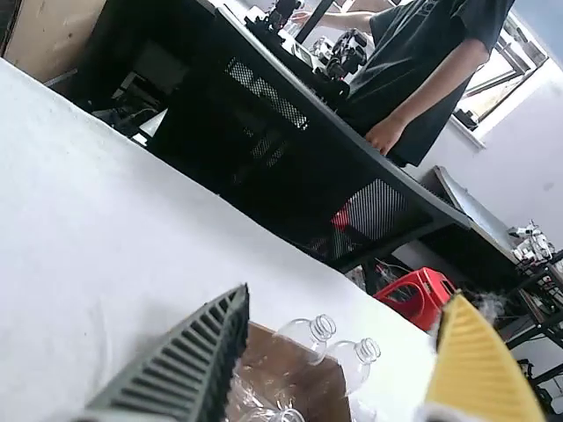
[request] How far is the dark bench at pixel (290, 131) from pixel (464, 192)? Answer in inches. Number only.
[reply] 76.0
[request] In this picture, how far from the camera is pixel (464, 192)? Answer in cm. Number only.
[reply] 222.9
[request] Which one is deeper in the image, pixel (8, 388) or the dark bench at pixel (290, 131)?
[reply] dark bench at pixel (290, 131)
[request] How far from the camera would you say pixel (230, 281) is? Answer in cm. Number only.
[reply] 43.7
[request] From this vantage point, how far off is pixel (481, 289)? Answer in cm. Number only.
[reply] 233.5
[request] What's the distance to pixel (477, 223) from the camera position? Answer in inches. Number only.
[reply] 74.7
